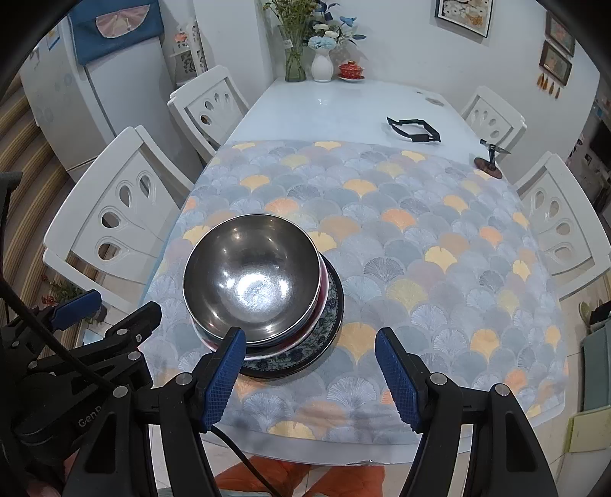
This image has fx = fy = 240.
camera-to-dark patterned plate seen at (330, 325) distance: 25.6 cm.
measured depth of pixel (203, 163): 127.7 cm.
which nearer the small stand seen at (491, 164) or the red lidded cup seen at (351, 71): The small stand.
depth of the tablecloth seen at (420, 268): 31.0 cm.
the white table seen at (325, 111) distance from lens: 57.9 cm.
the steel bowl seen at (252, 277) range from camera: 21.9 cm.
